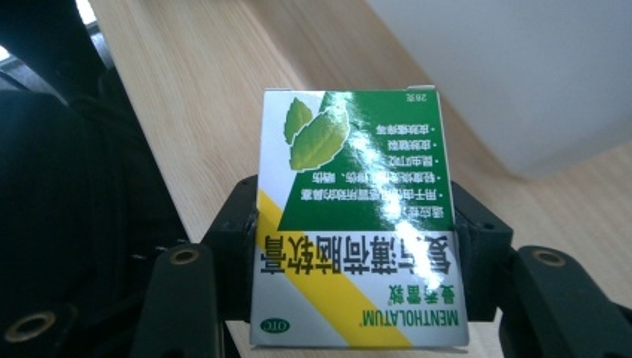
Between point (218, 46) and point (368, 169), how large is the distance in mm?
157

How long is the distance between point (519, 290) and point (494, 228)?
0.043 ft

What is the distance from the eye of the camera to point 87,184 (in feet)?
0.75

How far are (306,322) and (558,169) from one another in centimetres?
15.7

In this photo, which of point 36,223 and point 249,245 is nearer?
point 249,245

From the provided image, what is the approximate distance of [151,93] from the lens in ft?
0.61

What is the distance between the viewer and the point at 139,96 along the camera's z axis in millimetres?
187

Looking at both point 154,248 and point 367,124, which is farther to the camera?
point 154,248

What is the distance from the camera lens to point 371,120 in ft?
0.27

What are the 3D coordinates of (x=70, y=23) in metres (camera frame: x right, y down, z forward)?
(-0.257, -0.163, 0.338)

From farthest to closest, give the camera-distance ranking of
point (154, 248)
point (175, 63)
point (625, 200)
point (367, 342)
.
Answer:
point (154, 248), point (175, 63), point (625, 200), point (367, 342)

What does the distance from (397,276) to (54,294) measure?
0.707 feet

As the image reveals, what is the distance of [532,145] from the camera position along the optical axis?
160mm

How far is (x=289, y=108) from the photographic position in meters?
0.08

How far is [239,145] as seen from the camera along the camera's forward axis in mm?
174

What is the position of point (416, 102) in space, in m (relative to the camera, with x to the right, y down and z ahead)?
(0.026, -0.019, 0.082)

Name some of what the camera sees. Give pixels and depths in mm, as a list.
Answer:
- Mentholatum box (358, 224): 73 mm

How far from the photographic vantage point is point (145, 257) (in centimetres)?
23.2
